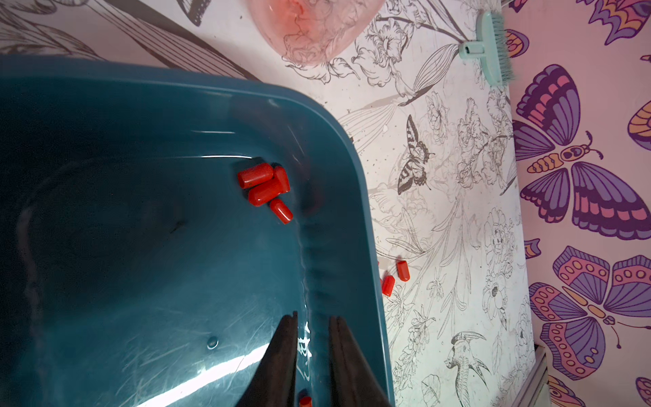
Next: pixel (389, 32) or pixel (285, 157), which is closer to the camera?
Pixel (285, 157).
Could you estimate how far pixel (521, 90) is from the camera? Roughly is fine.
18 inches.
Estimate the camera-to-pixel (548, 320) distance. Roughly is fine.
19 inches.
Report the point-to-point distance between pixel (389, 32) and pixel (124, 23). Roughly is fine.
9 inches.
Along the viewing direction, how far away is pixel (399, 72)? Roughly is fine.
10 inches.
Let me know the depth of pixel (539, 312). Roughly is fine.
20 inches.
